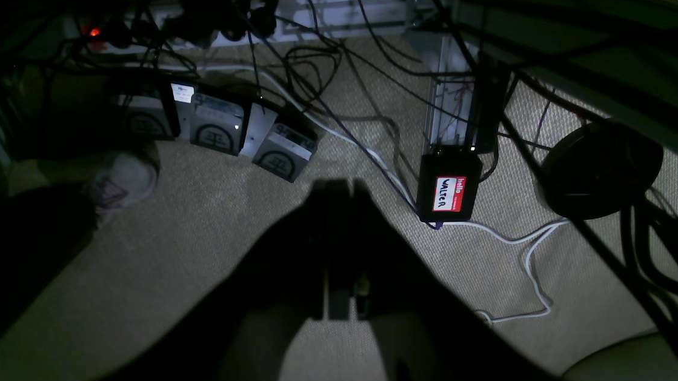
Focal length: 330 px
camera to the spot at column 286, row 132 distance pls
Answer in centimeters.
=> The depth is 59.4 cm.
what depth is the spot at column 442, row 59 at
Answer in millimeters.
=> I'd say 496 mm.
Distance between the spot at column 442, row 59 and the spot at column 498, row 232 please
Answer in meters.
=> Approximately 0.484 m.
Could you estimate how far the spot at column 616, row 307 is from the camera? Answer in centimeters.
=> I'd estimate 91.0 cm.
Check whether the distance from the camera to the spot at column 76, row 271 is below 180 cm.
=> Yes.
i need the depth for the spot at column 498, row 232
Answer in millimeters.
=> 798 mm.
